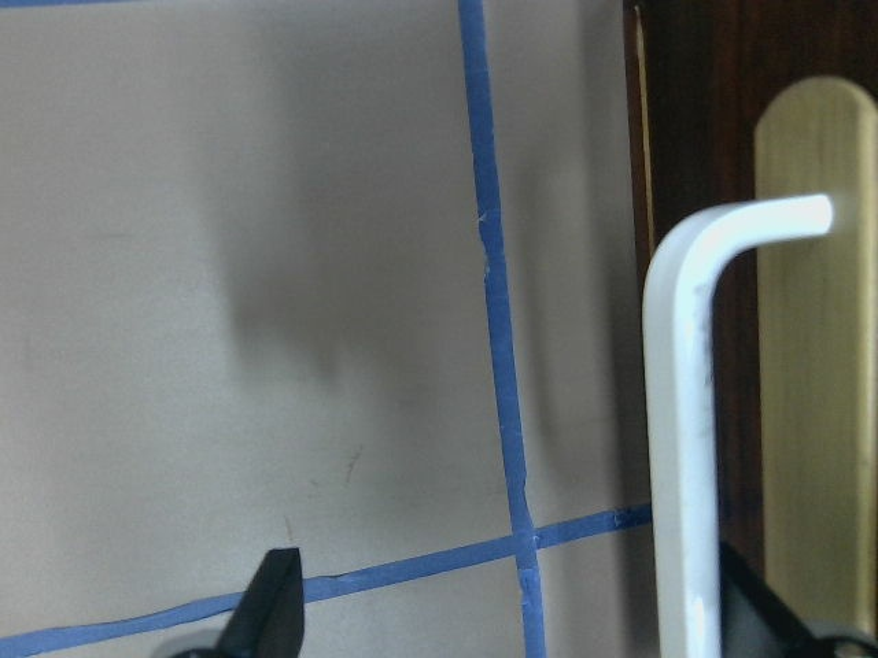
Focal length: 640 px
The TCP reaches the white bar handle near (690,259) after a tool-frame translation of 1.6 inches to the right, 3.0 inches up and 0.6 inches back.
